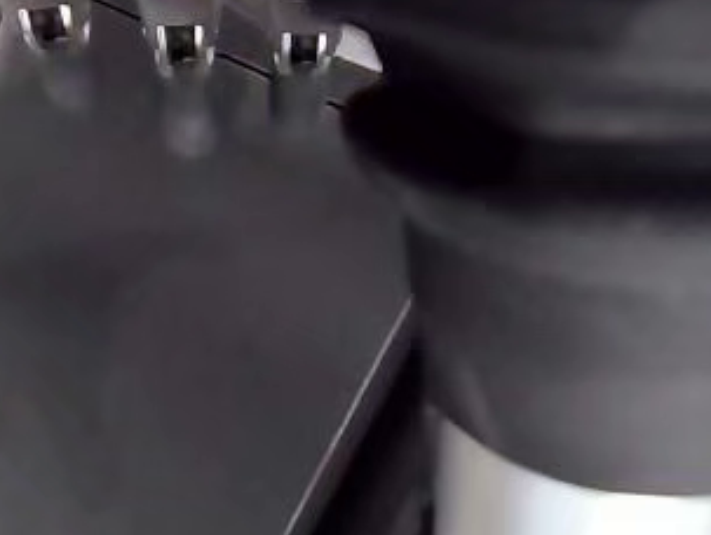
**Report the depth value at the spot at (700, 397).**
67 millimetres

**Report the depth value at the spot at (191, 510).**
249 millimetres

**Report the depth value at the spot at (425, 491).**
197 millimetres

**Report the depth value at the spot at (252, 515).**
233 millimetres

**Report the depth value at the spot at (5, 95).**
371 millimetres

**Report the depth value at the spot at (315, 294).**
229 millimetres

